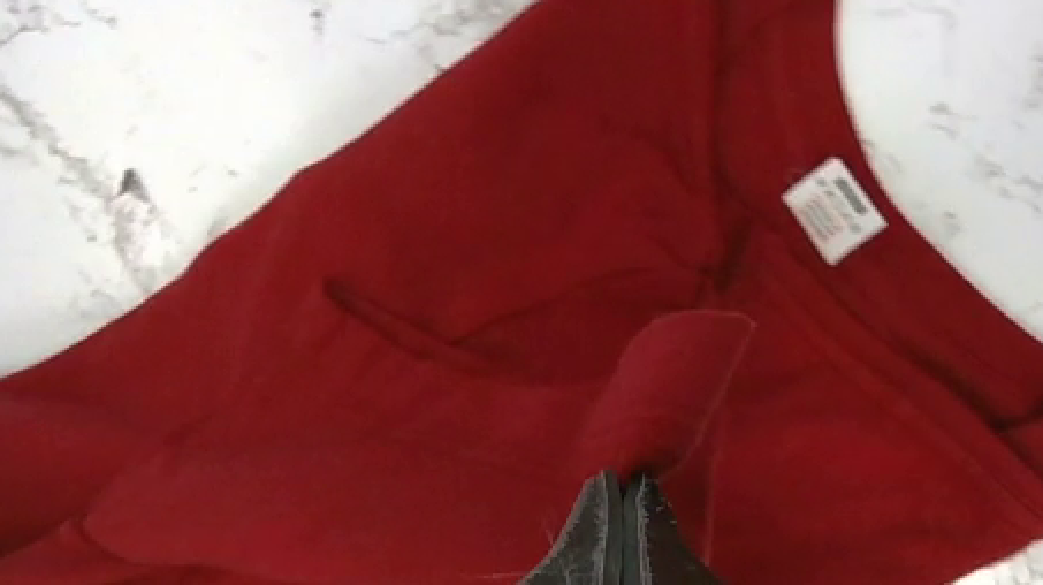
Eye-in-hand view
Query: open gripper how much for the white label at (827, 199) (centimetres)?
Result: I'd say 2.2 cm.
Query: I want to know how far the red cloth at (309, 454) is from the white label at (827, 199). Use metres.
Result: Best guess: 0.188 m.
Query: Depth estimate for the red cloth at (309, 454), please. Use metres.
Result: 0.301 m.
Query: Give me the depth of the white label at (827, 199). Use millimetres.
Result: The depth is 274 mm.
